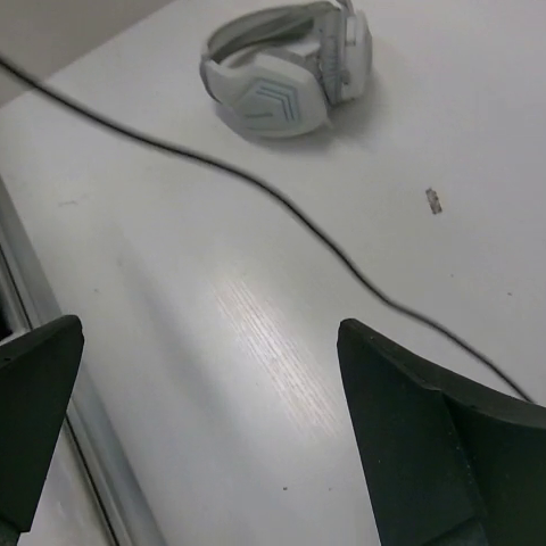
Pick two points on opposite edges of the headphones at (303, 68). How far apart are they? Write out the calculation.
Actual size ≈ 19.0 cm
Edge pixels: (204, 84), (371, 58)
Size in the image = √((371 − 204)² + (84 − 58)²) = 169 px
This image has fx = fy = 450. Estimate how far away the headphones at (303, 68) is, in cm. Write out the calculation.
Distance = focal length × actual size / size in the image = 450 × 19.0 / 169 = 50.6 cm
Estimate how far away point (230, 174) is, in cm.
52.2
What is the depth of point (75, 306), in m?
0.487
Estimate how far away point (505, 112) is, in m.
0.474
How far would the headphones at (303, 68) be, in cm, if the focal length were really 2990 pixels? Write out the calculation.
Distance = focal length × actual size / size in the image = 2990 × 19.0 / 169 = 336.2 cm
